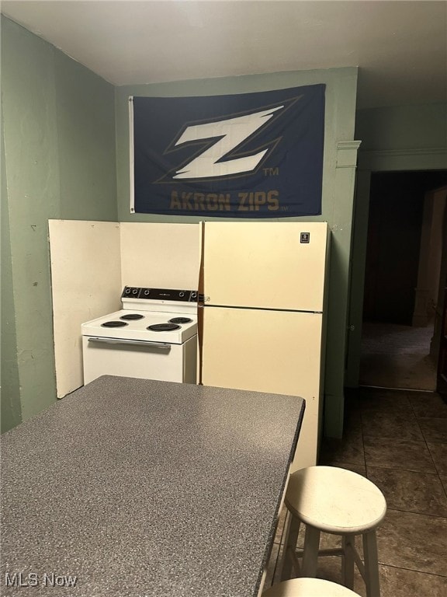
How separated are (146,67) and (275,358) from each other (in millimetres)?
2024

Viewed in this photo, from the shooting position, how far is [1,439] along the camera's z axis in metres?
1.13

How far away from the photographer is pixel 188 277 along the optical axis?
9.84 ft

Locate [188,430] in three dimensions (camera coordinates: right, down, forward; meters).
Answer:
(-0.10, 0.39, 1.20)

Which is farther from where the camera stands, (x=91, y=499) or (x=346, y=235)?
(x=346, y=235)

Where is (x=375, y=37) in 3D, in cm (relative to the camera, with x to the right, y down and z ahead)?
(82, -141, 218)

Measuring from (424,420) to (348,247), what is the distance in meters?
1.66

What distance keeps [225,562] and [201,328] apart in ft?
5.77

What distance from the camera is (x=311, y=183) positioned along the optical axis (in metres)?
2.72

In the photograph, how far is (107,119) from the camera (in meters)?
2.90

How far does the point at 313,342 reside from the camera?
7.55ft

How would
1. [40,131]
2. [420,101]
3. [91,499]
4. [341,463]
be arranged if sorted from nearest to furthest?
1. [91,499]
2. [40,131]
3. [341,463]
4. [420,101]

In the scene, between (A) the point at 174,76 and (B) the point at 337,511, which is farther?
(A) the point at 174,76

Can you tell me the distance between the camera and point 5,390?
224cm

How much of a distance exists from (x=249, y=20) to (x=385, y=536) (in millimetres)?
2677

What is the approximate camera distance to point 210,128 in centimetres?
283

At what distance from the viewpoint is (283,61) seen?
8.19 feet

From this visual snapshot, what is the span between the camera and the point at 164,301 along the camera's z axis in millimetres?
2990

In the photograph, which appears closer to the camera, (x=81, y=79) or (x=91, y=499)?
(x=91, y=499)

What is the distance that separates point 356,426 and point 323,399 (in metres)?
0.52

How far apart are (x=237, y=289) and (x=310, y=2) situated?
4.71 ft

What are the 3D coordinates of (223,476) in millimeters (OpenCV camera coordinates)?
(-1, 428, 974)

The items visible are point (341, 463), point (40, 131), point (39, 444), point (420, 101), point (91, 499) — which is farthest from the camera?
point (420, 101)
